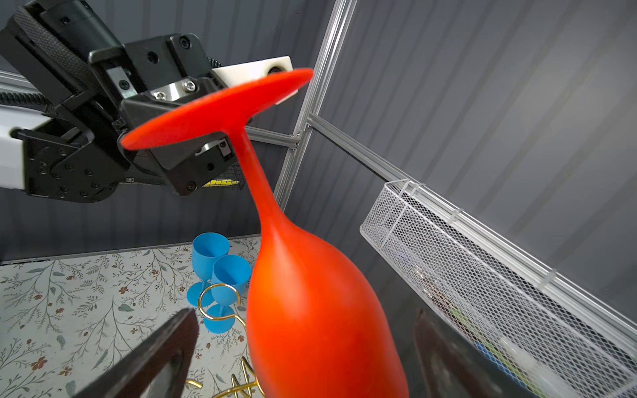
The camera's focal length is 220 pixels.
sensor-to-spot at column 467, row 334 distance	31.8 cm
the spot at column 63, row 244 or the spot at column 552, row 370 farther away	the spot at column 63, row 244
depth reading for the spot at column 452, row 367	7.6 cm
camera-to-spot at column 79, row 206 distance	56.7 cm
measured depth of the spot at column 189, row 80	15.5 cm
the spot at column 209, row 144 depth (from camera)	18.8 cm
